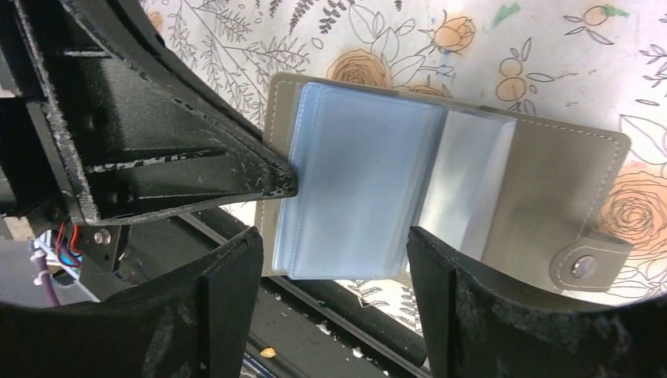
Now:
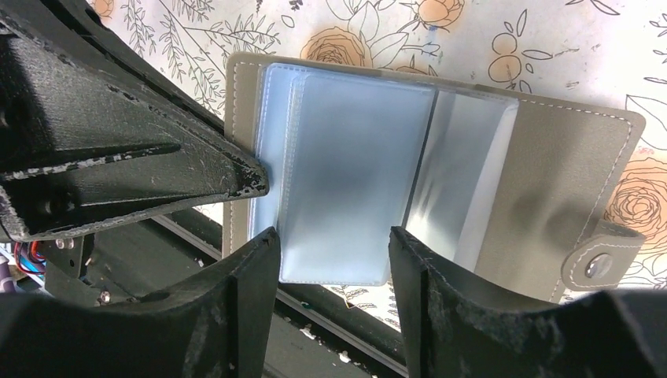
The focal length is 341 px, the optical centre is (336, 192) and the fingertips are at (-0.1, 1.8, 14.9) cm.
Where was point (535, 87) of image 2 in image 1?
[538, 105]
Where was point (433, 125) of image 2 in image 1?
[442, 140]
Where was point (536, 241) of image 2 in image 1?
[532, 245]
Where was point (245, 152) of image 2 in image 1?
[280, 157]
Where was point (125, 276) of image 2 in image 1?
[155, 270]
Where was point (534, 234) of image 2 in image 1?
[530, 239]
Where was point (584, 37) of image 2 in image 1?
[581, 63]
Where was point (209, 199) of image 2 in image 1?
[246, 197]
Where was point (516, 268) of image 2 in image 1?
[516, 269]
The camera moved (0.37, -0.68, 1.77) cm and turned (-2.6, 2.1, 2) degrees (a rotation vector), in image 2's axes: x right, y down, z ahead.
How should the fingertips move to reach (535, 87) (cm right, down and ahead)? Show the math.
In image 1: (538, 105)
Lens distortion: small
With the camera's turn undone = (538, 105) rotated by (2.6, -2.1, -2) degrees = (521, 84)
Parallax in x = 521 - 535 = -14 px
Pixels from centre = 521 - 336 = 185 px
Depth = (focal length * move right - pixels from centre * move ahead) / parallax = (341 * 0.37 - 185 * 1.77) / (-14) = (126.17 - 327.45) / (-14) = -201.28 / (-14) = 14.4 cm
Right of the camera = (x - centre x) * depth / focal length = (535 - 336) * 14.4 / 341 = 8.4 cm
Down from the camera = (y - centre y) * depth / focal length = (87 - 192) * 14.4 / 341 = -4.4 cm
Offset = (right, down, depth) - fingertips = (8.4, -4.4, 14.4) - (-0.1, 1.8, 14.9) = (8.5, -6.2, -0.5) cm
Between the fingers? no
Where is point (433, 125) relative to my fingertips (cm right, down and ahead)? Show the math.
In image 1: (442, 140)
Lens distortion: small
With the camera's turn undone = (442, 140) rotated by (2.6, -2.1, -2) degrees = (427, 121)
Parallax in x = 427 - 433 = -6 px, too small to triangulate
Estimated depth ~ 13.1 cm
Right of the camera = (x - centre x) * depth / focal length = (433 - 336) * 13.1 / 341 = 3.7 cm
Down from the camera = (y - centre y) * depth / focal length = (125 - 192) * 13.1 / 341 = -2.6 cm
Offset = (right, down, depth) - fingertips = (3.7, -2.6, 13.1) - (-0.1, 1.8, 14.9) = (3.8, -4.4, -1.8) cm
Between the fingers? no
